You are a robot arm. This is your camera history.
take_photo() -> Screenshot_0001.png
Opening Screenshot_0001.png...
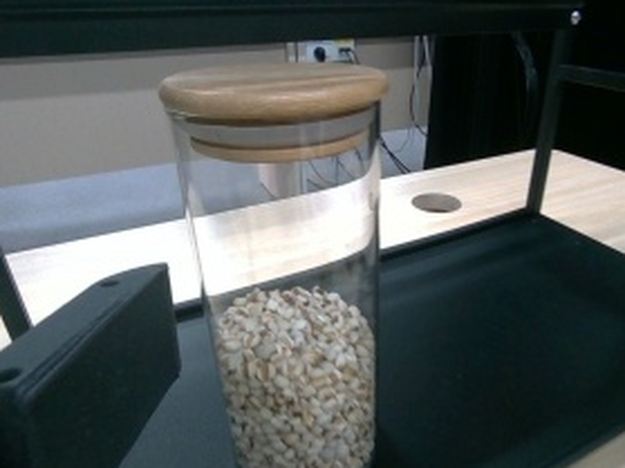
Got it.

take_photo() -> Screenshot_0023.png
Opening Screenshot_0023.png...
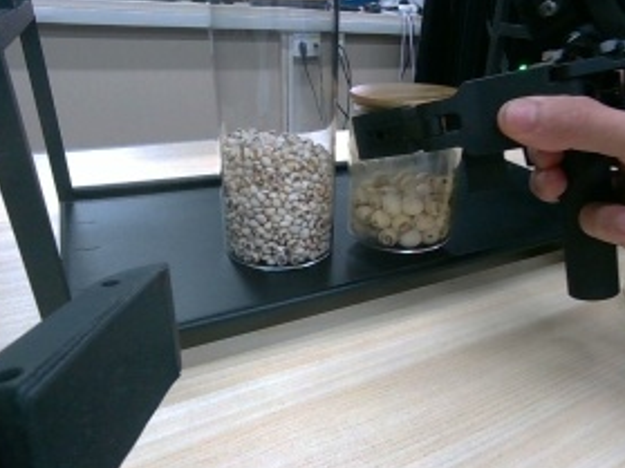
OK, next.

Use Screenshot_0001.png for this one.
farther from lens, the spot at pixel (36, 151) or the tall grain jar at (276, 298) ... the spot at pixel (36, 151)
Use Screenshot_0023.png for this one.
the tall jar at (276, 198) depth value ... 10.5 inches
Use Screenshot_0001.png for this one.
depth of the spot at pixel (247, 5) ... 10.1 inches
